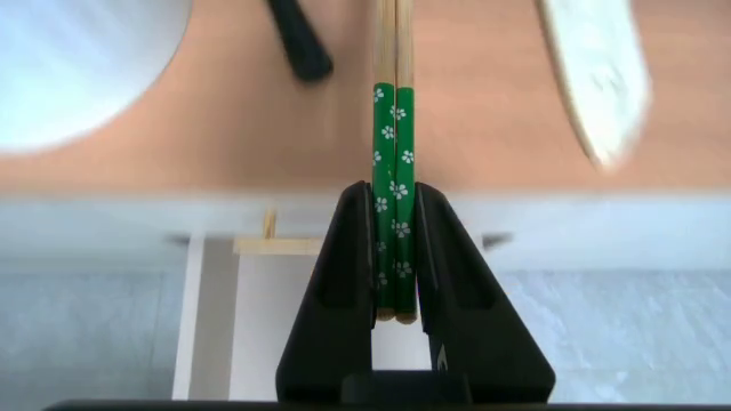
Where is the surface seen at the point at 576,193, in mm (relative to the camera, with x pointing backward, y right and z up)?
(-194, 110, 8)

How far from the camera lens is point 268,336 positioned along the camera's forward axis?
54.9 cm

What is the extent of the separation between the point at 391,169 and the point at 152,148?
0.132m

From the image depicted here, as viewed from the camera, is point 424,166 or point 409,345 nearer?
point 424,166

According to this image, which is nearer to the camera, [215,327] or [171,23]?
[171,23]

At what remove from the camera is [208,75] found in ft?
0.680

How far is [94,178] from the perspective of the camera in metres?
0.189

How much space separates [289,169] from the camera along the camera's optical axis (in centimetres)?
19.4

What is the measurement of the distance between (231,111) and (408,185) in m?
0.115

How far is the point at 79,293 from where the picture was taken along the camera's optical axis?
0.927 m

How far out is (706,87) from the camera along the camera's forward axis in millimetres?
210

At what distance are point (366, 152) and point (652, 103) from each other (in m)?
0.161

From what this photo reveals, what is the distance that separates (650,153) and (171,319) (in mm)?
988

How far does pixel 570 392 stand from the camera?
83.8 centimetres

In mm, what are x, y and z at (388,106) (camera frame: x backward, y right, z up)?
(-151, 10, 41)

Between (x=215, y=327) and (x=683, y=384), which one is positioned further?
(x=683, y=384)

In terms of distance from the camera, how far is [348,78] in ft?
0.686

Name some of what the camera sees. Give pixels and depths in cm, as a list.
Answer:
- black utensil [296, 41]: 19.6 cm
- white utensil [594, 79]: 19.8 cm
- chopsticks [395, 136]: 15.0 cm
